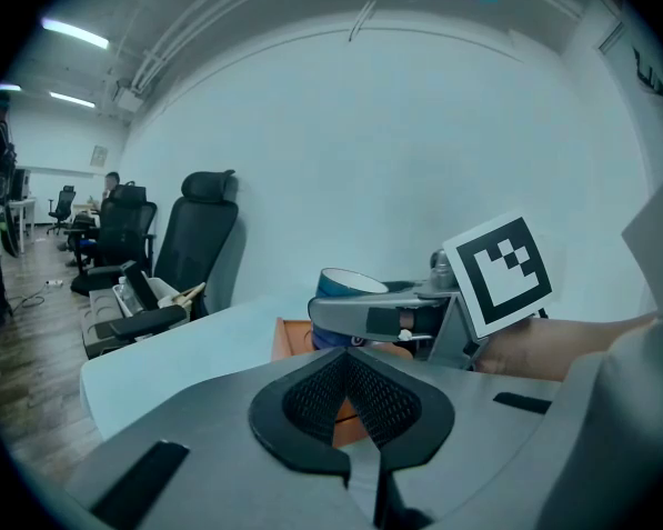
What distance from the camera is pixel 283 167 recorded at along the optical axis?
0.602m

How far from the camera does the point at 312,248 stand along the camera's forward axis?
58.8cm

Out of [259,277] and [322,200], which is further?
[259,277]

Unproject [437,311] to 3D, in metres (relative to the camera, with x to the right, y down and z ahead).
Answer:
(0.076, 0.034, 0.106)

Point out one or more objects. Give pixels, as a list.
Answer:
- cup (344, 282)

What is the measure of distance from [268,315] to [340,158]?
1.768 ft

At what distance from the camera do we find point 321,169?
55.3cm

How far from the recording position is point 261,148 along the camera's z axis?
63.2cm

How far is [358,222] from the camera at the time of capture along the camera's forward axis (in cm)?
52.9

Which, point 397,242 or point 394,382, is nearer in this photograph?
point 394,382

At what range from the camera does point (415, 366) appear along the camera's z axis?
3.00 inches

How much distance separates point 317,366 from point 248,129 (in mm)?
1006

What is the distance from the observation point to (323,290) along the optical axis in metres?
0.156

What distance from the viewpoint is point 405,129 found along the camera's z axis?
1.458ft

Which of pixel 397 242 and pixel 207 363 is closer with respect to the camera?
pixel 207 363

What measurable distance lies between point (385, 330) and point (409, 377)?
5.1 centimetres

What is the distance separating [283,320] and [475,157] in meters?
0.699

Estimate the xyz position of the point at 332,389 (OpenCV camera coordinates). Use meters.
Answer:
(0.000, 0.072, 0.085)
